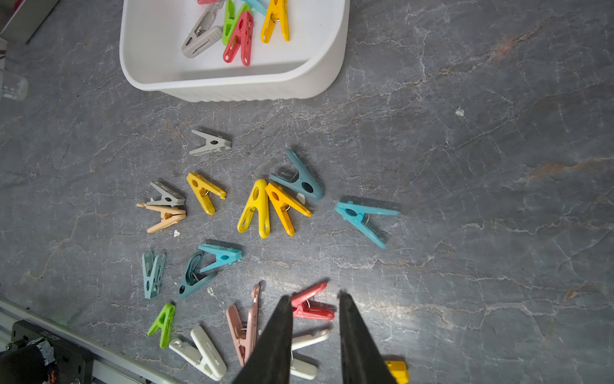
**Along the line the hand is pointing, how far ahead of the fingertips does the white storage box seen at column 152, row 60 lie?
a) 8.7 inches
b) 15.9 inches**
a

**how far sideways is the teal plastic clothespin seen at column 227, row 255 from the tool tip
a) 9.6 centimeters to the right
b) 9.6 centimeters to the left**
b

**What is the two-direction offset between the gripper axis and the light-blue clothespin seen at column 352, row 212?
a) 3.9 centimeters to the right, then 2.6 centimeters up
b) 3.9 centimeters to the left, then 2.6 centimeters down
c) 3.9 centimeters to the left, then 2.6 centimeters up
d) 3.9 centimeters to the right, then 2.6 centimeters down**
d

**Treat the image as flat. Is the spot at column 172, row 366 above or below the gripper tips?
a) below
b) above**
a

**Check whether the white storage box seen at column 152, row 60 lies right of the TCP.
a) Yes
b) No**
b

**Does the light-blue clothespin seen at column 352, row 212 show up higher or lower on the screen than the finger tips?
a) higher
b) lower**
a

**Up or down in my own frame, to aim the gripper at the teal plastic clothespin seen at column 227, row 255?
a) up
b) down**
b

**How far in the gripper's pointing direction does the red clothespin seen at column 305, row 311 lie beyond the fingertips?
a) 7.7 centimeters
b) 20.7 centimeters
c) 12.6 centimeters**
a

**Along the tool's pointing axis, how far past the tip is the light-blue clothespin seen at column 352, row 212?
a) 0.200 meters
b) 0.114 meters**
b

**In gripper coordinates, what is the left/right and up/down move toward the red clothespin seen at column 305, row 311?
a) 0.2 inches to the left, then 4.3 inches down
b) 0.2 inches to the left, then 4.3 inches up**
a

